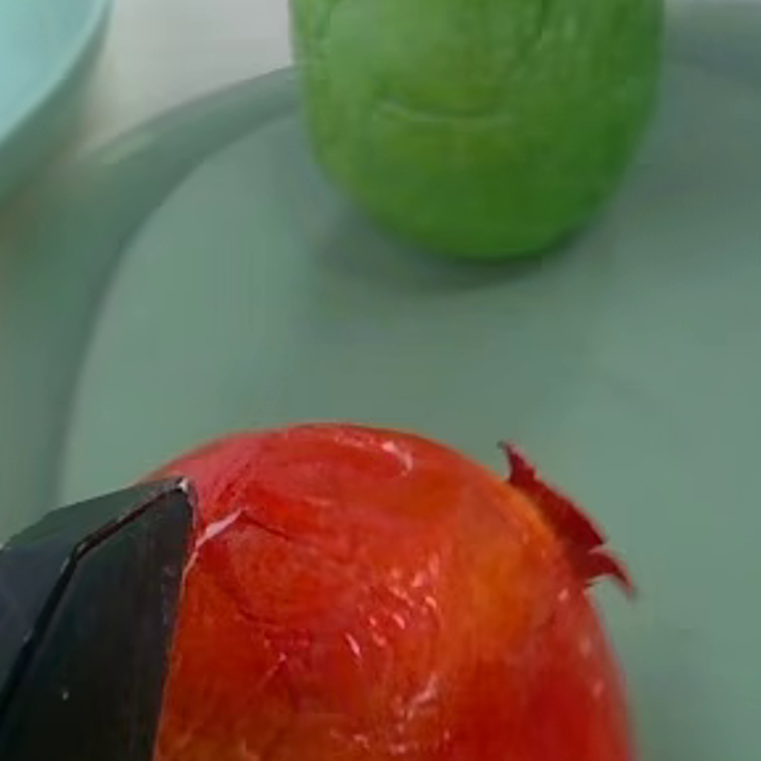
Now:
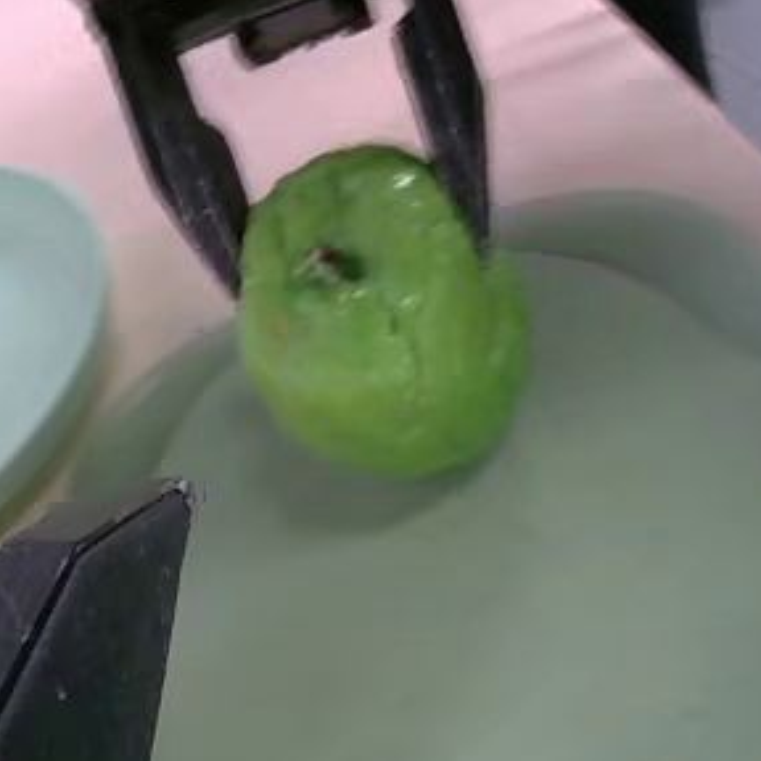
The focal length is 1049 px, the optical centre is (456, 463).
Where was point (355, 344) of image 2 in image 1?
[449, 34]
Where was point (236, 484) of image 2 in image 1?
[229, 254]
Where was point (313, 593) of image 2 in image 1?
[311, 399]
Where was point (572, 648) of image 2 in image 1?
[662, 523]
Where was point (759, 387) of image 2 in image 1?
out of view
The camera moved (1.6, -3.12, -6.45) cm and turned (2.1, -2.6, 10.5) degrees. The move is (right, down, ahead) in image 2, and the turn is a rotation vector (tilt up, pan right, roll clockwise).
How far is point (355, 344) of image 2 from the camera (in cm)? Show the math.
Match in image 1: (449, 34)
Lens distortion: small
Corrected for the turn = (449, 34) rotated by (-2.1, 2.6, -10.5) degrees = (423, 82)
Parallax in y = 82 - 344 = -262 px
Pixels from centre = 82 - 463 = -381 px
Depth = (focal length * move down - pixels from centre * move ahead) / parallax = (1049 * (-3.12) - (-381) * (-6.45)) / (-262) = (-3272.88 - 2457.45) / (-262) = -5730.33 / (-262) = 21.9 cm
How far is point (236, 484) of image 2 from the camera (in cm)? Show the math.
Match in image 1: (229, 254)
Lens distortion: small
Corrected for the turn = (229, 254) rotated by (-2.1, 2.6, -10.5) degrees = (249, 335)
Parallax in y = 335 - 484 = -149 px
Pixels from centre = 335 - 463 = -128 px
Depth = (focal length * move down - pixels from centre * move ahead) / parallax = (1049 * (-3.12) - (-128) * (-6.45)) / (-149) = (-3272.88 - 825.6) / (-149) = -4098.48 / (-149) = 27.5 cm
